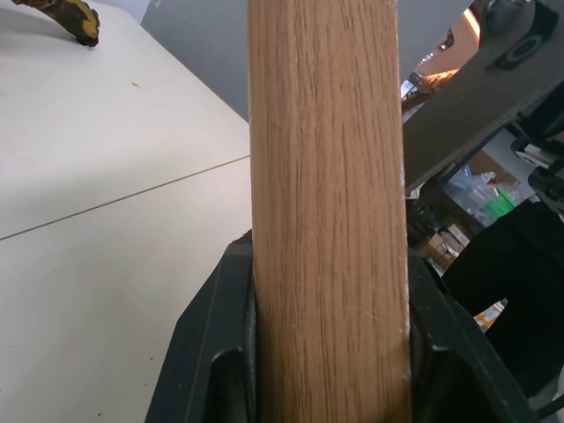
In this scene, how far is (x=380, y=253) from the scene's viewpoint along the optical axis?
0.209ft

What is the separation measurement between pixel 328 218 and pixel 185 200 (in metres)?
0.28

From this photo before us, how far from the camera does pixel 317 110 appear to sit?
2.61 inches

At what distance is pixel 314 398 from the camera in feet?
0.20

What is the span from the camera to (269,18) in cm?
6.9

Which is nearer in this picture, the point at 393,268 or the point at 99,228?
the point at 393,268

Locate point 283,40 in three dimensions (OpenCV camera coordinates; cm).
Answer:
(0.0, -3.4, 6.8)

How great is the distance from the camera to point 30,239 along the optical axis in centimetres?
20.3

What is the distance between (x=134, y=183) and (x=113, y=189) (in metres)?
0.02

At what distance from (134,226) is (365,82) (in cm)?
23.4

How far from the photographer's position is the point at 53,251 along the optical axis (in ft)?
0.68

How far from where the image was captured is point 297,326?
0.06 m

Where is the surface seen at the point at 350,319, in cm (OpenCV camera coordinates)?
(1.2, 1.9, 6.2)

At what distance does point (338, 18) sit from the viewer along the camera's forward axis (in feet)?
0.22

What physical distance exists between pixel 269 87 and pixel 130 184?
25.5 cm

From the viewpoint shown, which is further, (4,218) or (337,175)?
(4,218)

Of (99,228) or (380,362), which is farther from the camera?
(99,228)

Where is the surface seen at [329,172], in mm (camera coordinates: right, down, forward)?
(9, -8, 65)

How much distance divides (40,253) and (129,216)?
0.233 ft

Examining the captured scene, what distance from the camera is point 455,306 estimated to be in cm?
6.5

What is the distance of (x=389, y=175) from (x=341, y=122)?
1.4 centimetres
